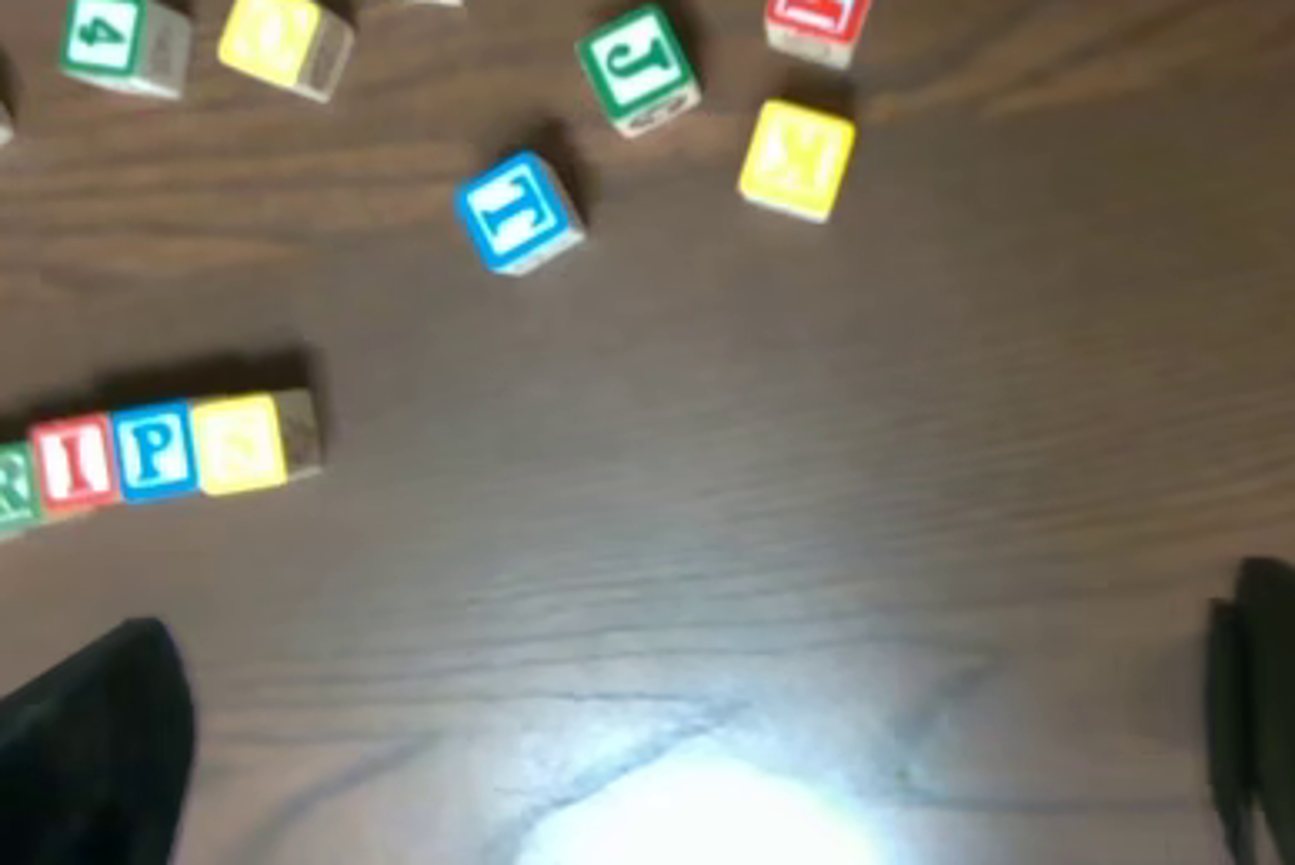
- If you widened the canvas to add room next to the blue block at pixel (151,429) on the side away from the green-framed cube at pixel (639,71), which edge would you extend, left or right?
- left
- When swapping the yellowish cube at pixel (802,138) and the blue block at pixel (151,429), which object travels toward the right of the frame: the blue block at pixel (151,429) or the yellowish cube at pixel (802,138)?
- the blue block
